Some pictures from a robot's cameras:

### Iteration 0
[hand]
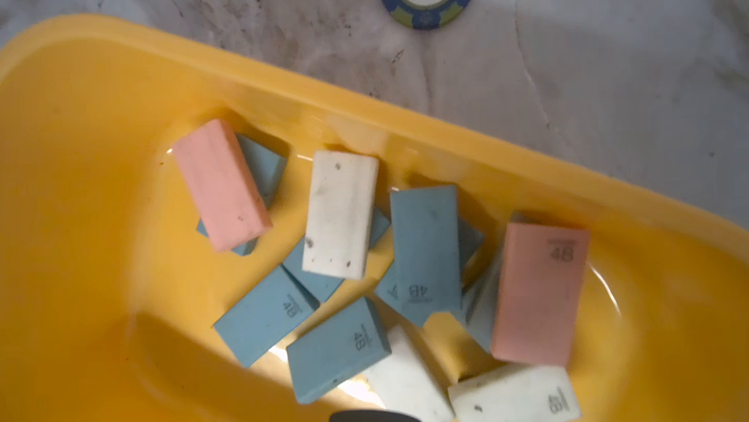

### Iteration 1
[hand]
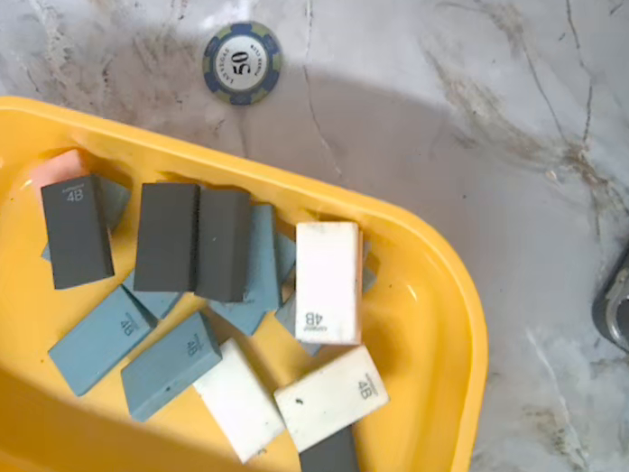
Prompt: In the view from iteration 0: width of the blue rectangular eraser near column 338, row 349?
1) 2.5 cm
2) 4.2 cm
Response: 1

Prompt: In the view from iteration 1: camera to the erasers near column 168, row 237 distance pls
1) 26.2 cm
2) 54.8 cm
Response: 1

